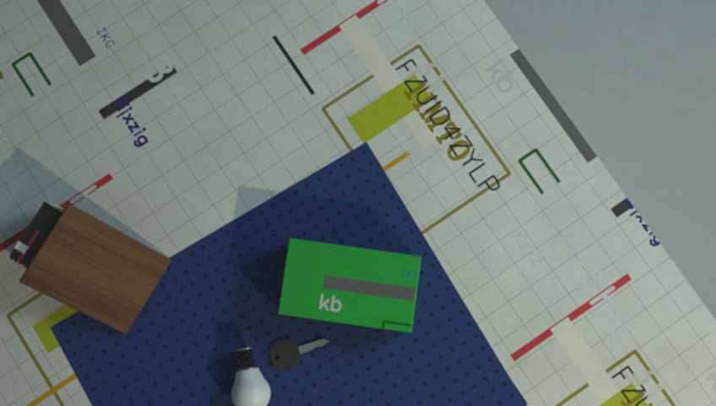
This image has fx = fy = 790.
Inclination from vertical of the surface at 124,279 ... 60°
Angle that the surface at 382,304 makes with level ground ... 0°
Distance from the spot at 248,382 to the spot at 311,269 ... 4.0 inches
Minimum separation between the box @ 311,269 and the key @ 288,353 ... 0.6 inches
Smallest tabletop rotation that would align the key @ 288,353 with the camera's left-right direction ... 17°
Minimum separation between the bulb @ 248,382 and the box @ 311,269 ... 1.3 inches
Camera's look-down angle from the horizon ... 82°
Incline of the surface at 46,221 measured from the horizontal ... 0°
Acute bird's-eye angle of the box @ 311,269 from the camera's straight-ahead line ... 81°
